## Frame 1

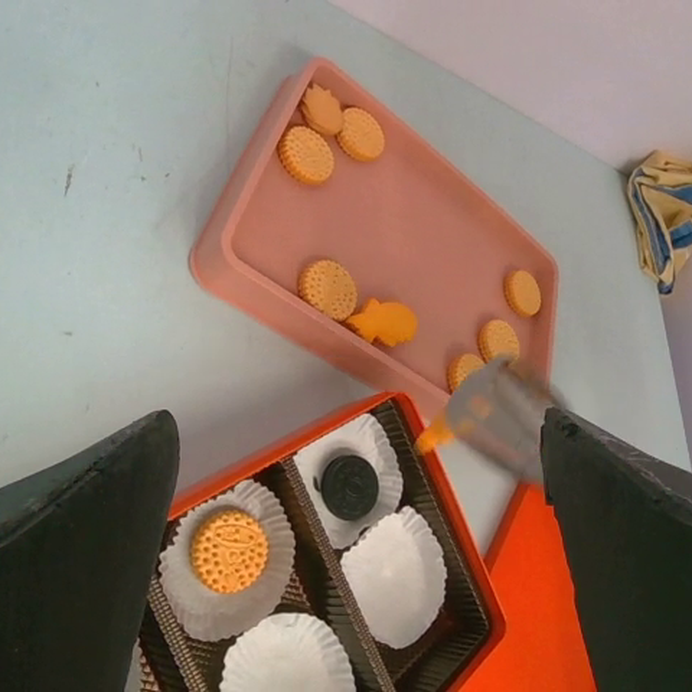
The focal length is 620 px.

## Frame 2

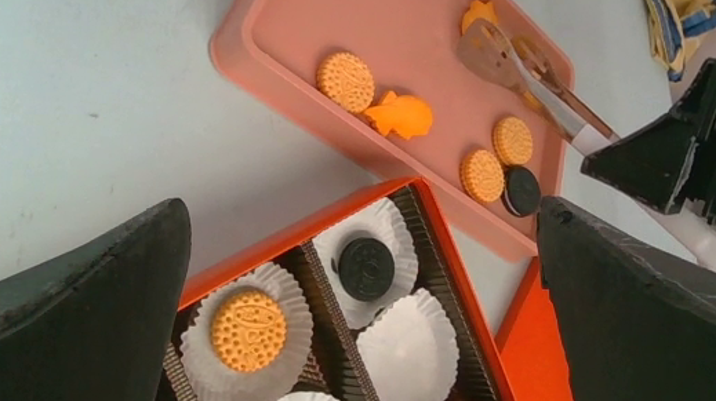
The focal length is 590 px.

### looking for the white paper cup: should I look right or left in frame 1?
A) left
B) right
A) left

